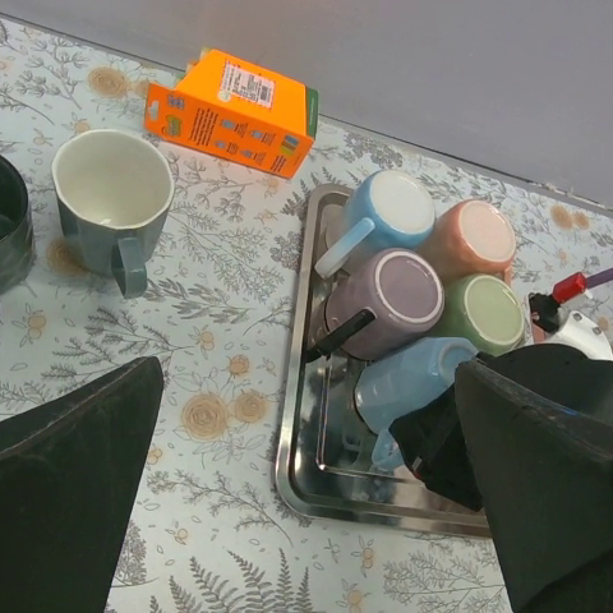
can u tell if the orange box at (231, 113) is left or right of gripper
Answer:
Left
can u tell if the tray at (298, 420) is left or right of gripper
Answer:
Left
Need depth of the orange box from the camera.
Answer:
46.9 cm
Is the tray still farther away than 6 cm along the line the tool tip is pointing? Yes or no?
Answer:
Yes
